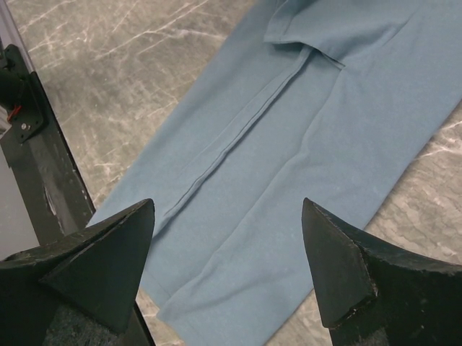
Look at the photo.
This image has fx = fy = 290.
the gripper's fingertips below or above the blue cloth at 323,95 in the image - Below
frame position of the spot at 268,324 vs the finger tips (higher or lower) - Lower
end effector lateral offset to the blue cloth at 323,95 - Right: 10.5 centimetres
